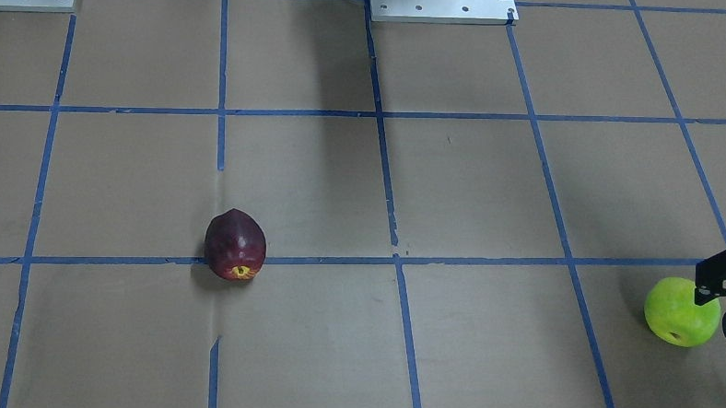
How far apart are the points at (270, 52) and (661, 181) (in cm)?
61.8
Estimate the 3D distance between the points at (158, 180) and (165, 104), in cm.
13.0
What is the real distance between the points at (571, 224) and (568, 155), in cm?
11.3
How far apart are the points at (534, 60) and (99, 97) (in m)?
0.70
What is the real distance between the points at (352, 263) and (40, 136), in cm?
48.5
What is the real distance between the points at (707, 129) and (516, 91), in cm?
29.2
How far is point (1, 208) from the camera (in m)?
0.87
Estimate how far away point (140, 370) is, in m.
0.78
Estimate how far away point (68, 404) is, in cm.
75.6
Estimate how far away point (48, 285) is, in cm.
82.7
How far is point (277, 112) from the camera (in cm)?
98.0
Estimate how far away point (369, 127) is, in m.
0.97
